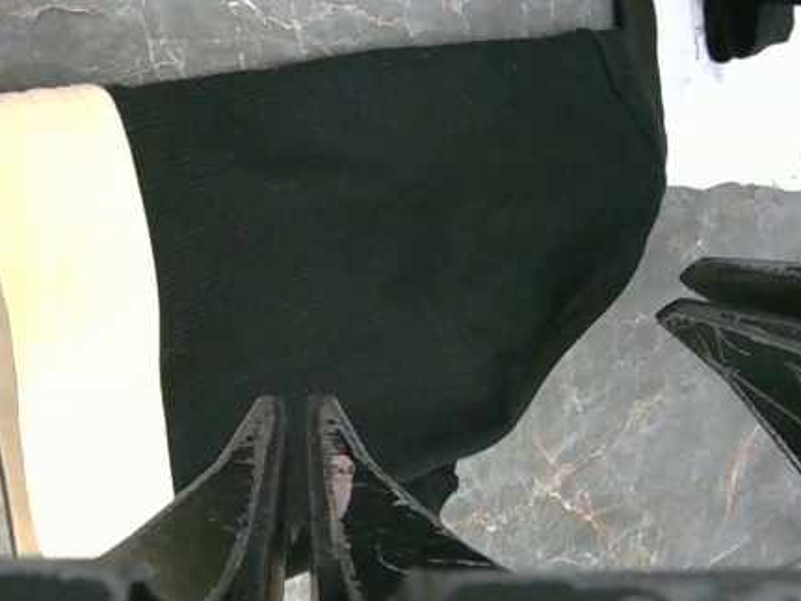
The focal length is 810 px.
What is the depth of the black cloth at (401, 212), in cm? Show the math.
Real size ~ 14.9 cm
Edge pixels: (379, 50), (442, 502)
Size in the image = sqrt((442 - 379)**2 + (502 - 50)**2) = 456 px
Distance from the camera = focal length * real size / size in the image = 810 * 14.9 / 456 = 26.5 cm
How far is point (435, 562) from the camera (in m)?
0.075
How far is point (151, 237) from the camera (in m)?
0.193
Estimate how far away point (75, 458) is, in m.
0.188
